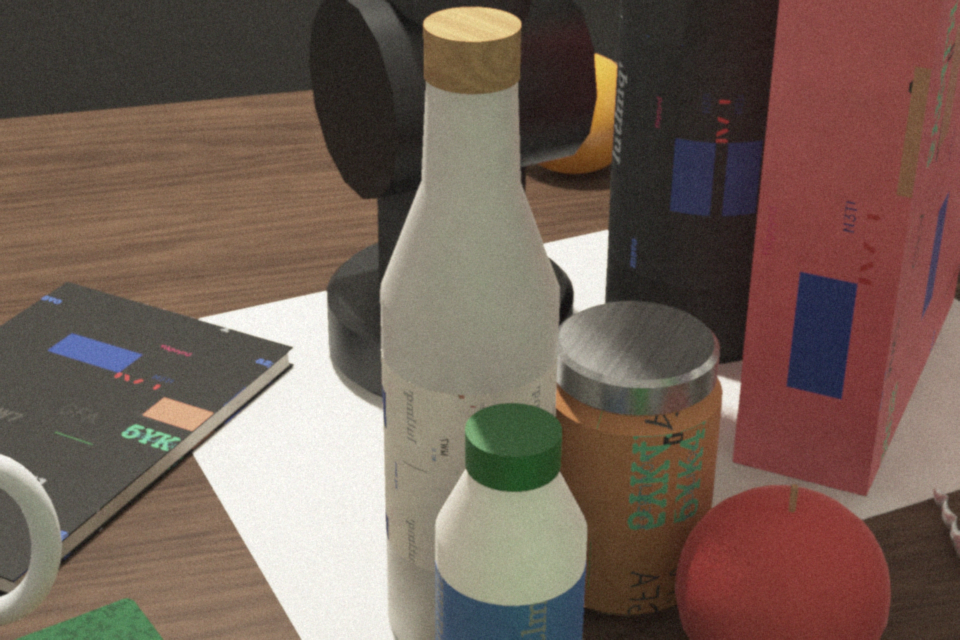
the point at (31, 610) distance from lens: 594 mm
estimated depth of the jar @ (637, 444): 591 mm
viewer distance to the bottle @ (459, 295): 541 mm
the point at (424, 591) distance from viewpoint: 601 mm
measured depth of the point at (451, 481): 573 mm
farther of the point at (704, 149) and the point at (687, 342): the point at (704, 149)
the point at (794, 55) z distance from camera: 628 mm
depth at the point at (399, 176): 699 mm
